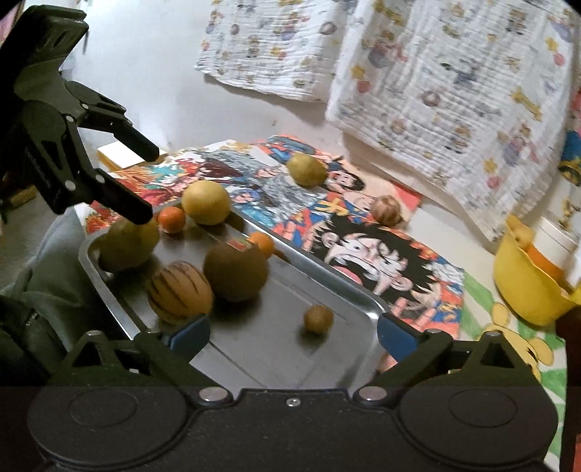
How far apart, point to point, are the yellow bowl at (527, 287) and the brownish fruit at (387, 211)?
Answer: Around 25.8 centimeters.
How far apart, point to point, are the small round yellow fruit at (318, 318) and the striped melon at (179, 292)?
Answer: Around 11.7 centimeters.
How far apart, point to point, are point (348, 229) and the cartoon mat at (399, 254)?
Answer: Around 8.5 centimeters.
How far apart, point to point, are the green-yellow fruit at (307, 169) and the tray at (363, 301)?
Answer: Around 25.2 centimeters.
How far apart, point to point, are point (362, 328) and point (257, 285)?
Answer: Around 11.3 centimeters.
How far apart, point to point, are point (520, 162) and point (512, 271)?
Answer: Around 19.8 centimeters.
